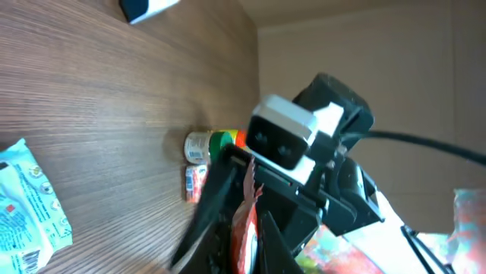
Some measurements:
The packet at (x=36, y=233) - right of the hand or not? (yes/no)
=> no
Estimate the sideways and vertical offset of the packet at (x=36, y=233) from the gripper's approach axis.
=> left: 18.7 cm and down: 10.2 cm
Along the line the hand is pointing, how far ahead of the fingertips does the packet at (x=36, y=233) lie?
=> approximately 8.9 cm
